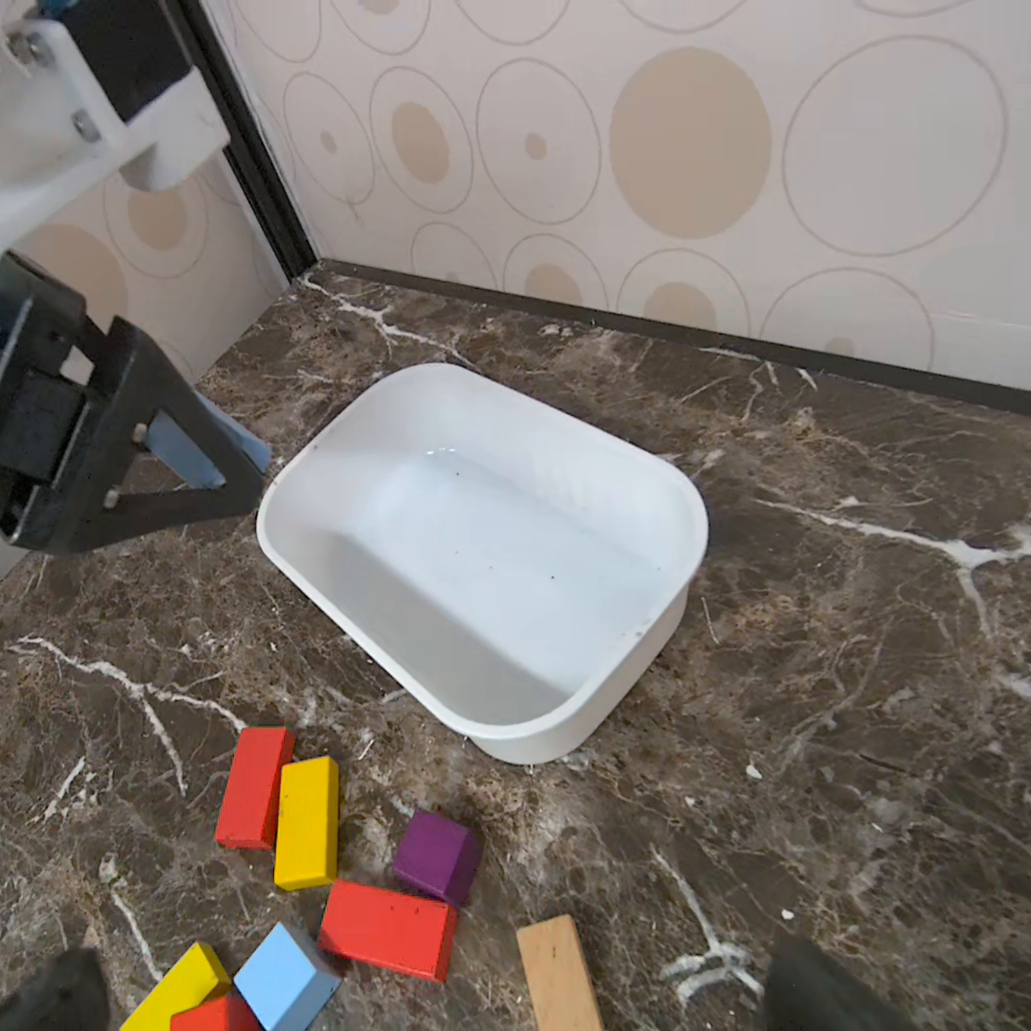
Give me the depth of the brick at [394, 930]. Use centimeters.
about 30.7 cm

The blue cube at [288, 984] width? Use centimeters.
about 3.8 cm

depth of the blue cube at [288, 984]
Use centimeters.
about 29.5 cm

